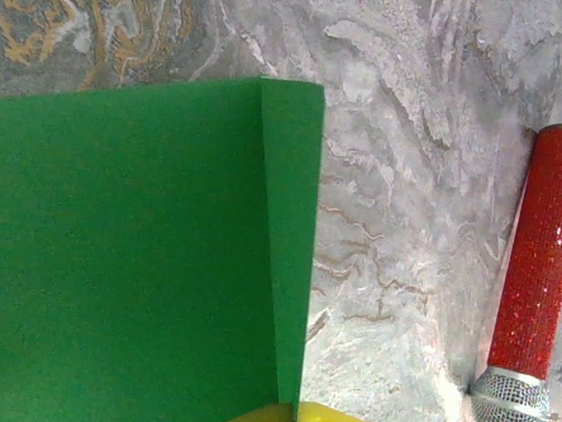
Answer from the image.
Query: Judging from the image, how far is the point at (153, 259) from the red microphone seen at (537, 269)?
a) 63.6 cm
b) 30.9 cm
Result: b
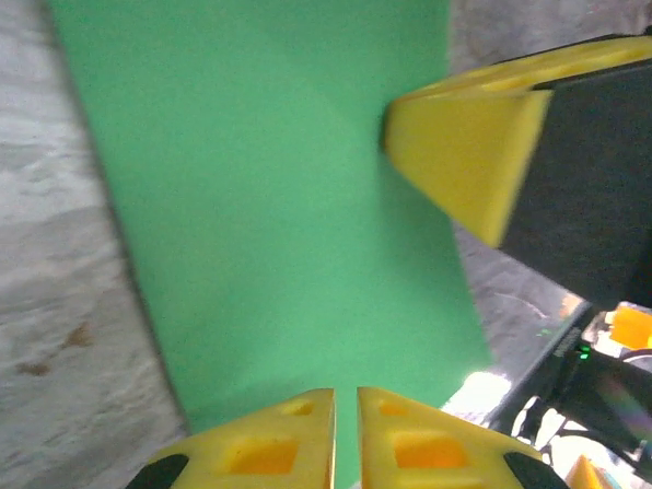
Query: Judging from the image, how far is the paper seen at (279, 206) from the point at (493, 125)?
a) 2.0 cm
b) 3.2 cm
c) 7.6 cm
d) 4.9 cm
Result: d
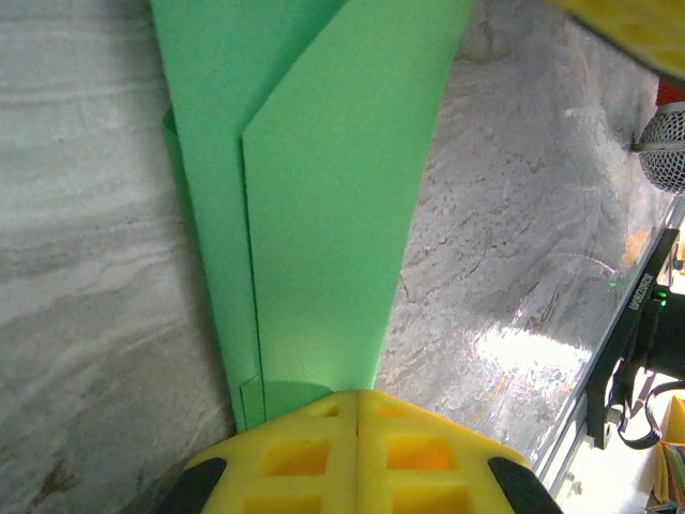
Query: Judging from the image, how far is the point at (244, 396) from the green paper seen at (321, 214)?
a) 3.4 cm
b) 1.6 cm
Result: a
